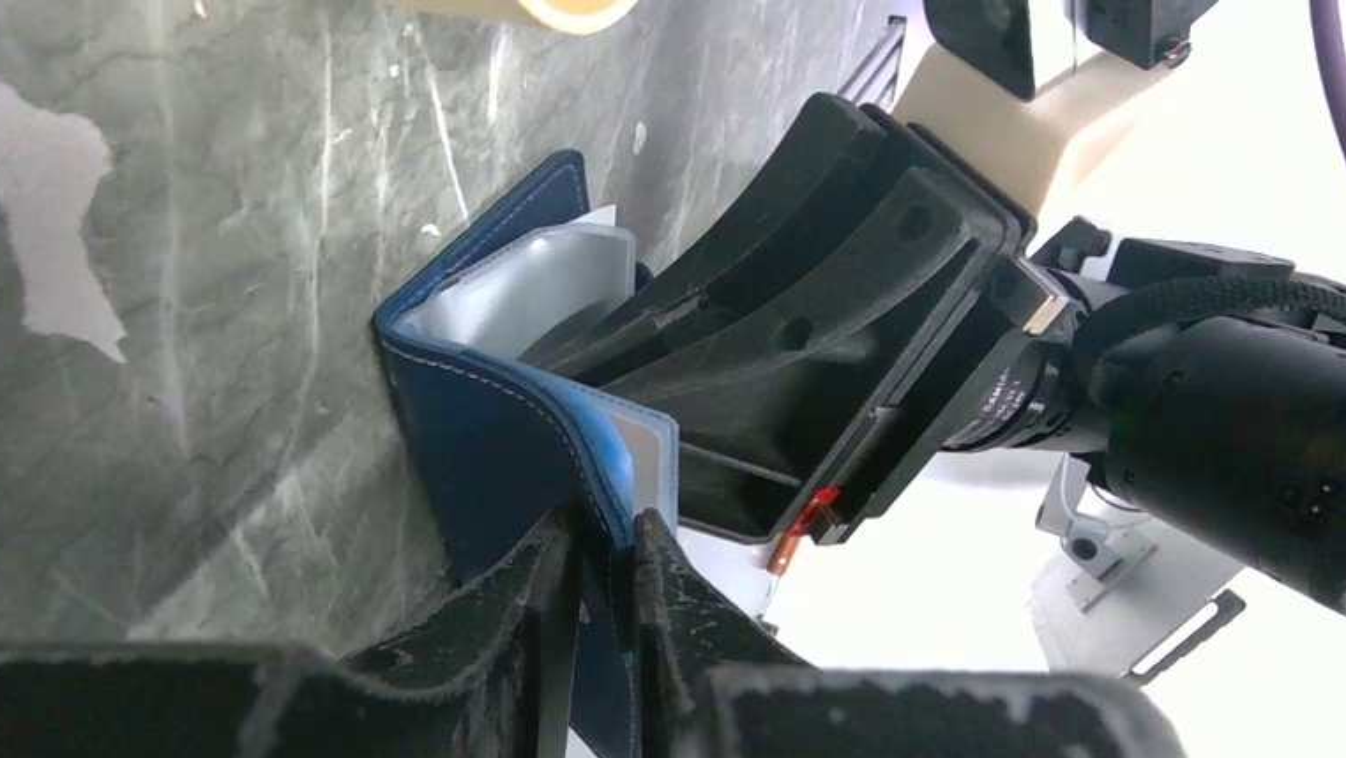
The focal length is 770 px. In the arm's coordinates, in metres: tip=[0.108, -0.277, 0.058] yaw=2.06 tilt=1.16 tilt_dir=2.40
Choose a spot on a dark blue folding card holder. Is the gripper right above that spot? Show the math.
Dark blue folding card holder: at (516, 449)
Going straight down, the gripper lands at: (490, 482)
Error right in the image ≈ 0.001 m
Error up in the image ≈ 0.010 m
Image right, in the arm's axes = (cos(yaw), sin(yaw)) = (cos(2.06), sin(2.06)) = (-0.470, 0.883)
Image up, in the arm's axes = (-sin(yaw), cos(yaw)) = (-0.883, -0.470)
Move = error right × image right + error up × image up = 0.001 × (-0.470, 0.883) + 0.010 × (-0.883, -0.470) = (-0.009, -0.004) m
New position = tip + move = (0.108, -0.277) + (-0.009, -0.004) = (0.099, -0.281) m
Distance to move = √((-0.009)² + (-0.004)²) = 0.010 m
Lined up (within 0.02 m)? 0.010 < 0.02, so yes
